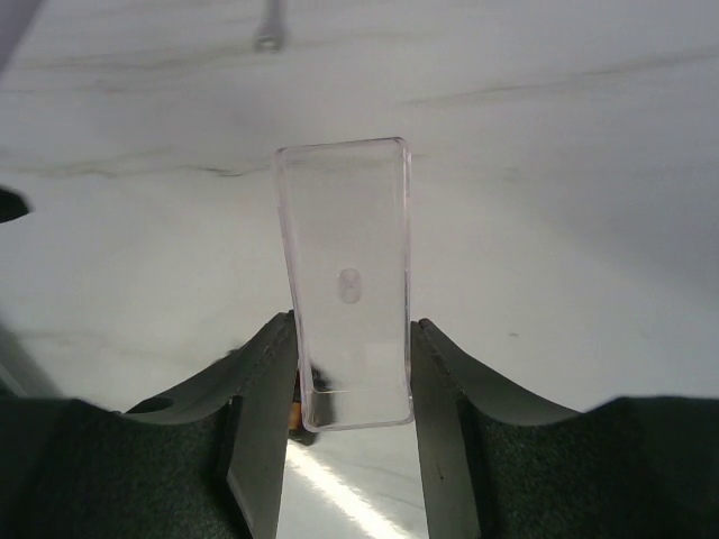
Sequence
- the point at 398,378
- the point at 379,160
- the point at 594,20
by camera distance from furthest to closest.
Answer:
the point at 594,20 → the point at 398,378 → the point at 379,160

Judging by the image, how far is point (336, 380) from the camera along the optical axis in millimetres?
165

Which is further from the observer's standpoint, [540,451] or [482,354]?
[482,354]

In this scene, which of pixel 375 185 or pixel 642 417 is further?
pixel 375 185

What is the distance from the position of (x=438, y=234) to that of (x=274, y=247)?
144 mm

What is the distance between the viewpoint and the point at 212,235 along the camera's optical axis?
41.1 centimetres

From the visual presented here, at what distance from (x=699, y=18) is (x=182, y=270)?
1.494 feet

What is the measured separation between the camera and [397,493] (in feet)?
1.06

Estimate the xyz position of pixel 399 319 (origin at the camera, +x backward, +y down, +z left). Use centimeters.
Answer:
(-15.8, 1.7, -1.3)

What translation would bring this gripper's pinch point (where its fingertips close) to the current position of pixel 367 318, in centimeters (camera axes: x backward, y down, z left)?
(-0.9, -0.2, -0.7)

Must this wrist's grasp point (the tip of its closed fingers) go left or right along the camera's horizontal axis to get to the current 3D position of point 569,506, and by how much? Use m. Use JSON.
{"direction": "right", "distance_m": 0.025}

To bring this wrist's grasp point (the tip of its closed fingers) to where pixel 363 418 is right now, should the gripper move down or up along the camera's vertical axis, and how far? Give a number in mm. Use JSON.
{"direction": "down", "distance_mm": 40}

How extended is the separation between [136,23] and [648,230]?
1.806ft

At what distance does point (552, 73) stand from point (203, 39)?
344 mm

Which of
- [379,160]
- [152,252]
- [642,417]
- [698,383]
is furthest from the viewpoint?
[152,252]

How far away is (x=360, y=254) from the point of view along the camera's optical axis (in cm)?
15.1

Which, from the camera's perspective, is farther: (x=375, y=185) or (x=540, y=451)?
(x=375, y=185)

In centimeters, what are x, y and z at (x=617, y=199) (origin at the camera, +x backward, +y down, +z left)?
(-30.5, -5.1, -17.8)

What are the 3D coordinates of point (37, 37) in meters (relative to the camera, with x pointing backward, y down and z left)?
(-0.547, -0.294, 0.407)

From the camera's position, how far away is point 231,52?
43.9 cm

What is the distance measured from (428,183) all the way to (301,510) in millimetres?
276

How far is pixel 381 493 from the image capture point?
325 millimetres

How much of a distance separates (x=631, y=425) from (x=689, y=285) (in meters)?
0.32

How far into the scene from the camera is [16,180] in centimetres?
51.7

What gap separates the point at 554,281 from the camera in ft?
1.02

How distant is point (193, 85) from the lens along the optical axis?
0.45 meters

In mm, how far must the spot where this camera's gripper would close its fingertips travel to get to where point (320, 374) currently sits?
26
